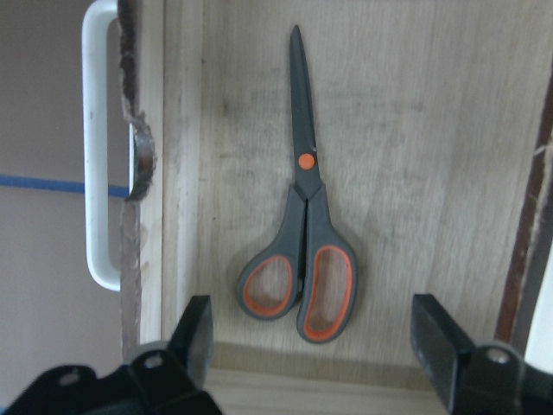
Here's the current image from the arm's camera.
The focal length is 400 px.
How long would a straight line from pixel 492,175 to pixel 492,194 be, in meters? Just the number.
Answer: 0.012
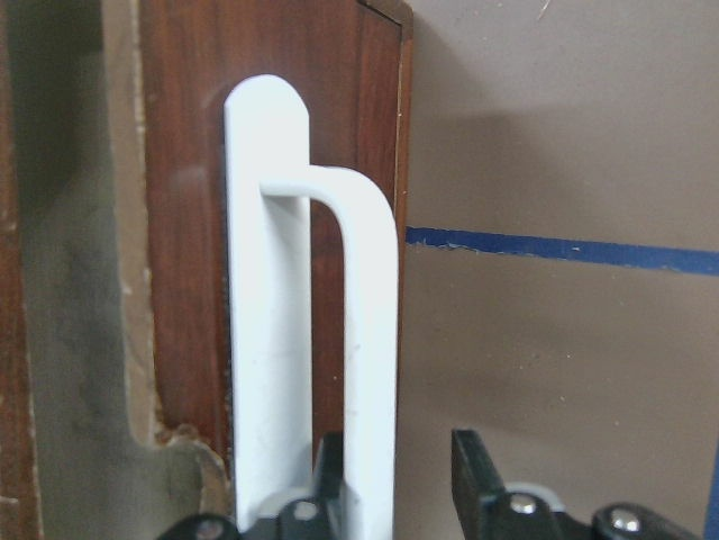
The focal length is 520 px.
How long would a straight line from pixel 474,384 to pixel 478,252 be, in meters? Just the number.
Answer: 0.070
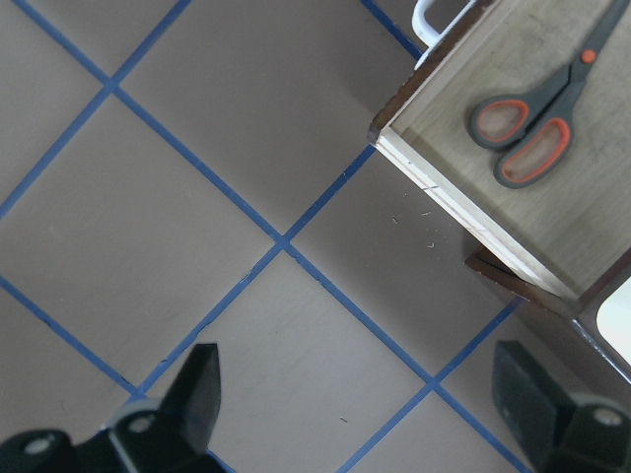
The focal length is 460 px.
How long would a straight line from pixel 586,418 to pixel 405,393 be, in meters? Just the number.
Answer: 0.451
